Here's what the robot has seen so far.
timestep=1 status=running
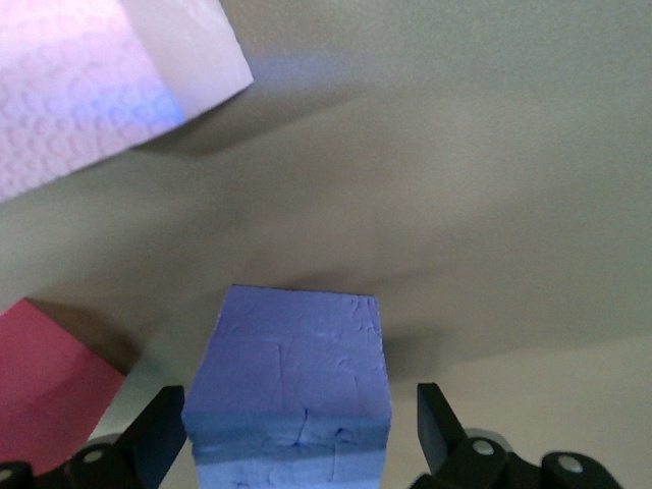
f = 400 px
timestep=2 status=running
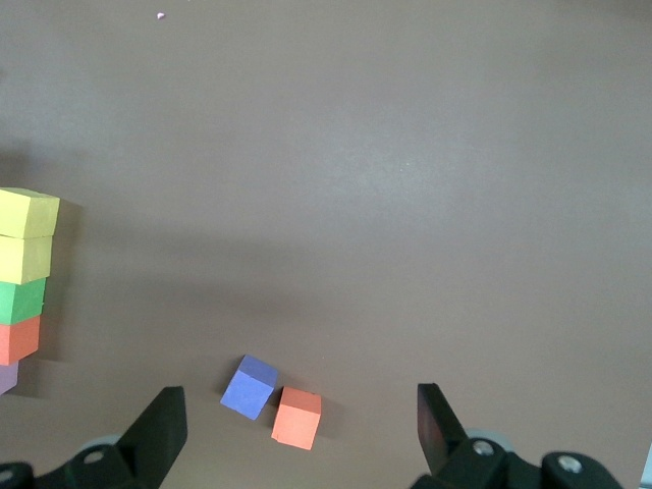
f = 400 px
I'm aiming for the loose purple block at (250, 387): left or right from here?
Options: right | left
left

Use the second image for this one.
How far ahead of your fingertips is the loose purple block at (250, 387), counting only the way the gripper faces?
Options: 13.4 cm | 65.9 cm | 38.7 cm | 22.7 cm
38.7 cm

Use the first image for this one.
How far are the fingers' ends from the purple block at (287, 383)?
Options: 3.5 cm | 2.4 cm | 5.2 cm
5.2 cm

